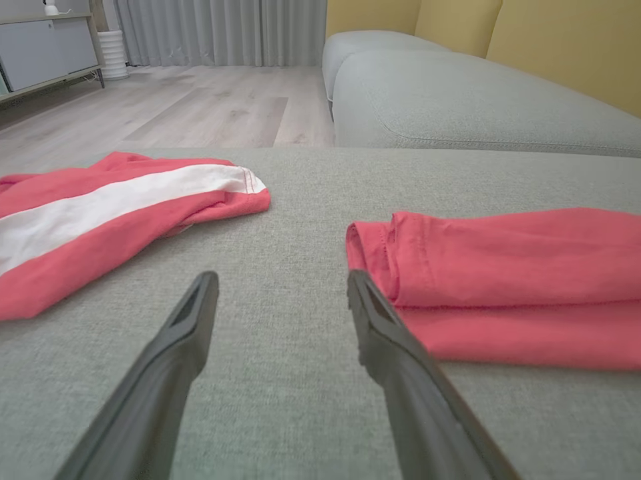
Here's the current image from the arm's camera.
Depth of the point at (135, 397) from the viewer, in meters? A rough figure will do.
0.06 meters
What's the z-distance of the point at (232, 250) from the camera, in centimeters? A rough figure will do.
21 centimeters
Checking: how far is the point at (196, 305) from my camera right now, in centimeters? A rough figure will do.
8 centimeters
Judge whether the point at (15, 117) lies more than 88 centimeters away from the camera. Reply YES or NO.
YES
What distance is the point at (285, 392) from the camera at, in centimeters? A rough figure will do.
14 centimeters
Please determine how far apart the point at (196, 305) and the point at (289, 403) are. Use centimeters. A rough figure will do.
8 centimeters
